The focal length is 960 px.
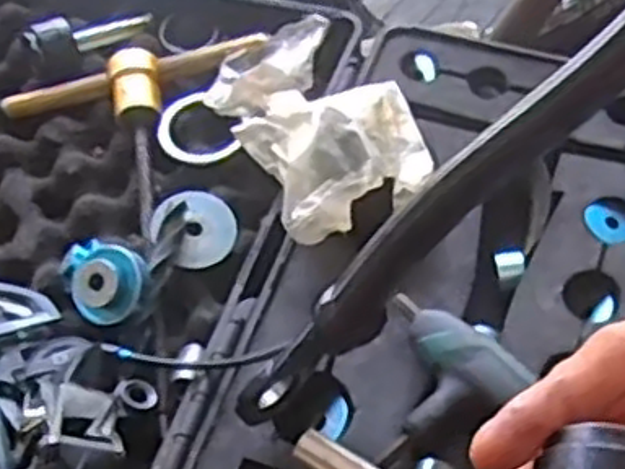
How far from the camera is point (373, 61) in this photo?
0.54 metres

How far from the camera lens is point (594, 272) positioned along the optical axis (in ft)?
1.45

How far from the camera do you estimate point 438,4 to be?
3.884ft

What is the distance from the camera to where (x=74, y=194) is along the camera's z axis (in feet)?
1.74

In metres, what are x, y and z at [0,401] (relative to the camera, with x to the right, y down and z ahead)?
(-0.137, 0.076, 0.435)

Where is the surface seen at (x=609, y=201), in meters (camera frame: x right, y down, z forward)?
(0.147, -0.016, 0.464)

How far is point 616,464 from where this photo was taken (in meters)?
0.23

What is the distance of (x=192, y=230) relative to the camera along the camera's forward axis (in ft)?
1.62

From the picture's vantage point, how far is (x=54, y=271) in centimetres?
49.6

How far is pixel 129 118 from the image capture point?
54.1 centimetres

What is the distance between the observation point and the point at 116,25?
1.903ft
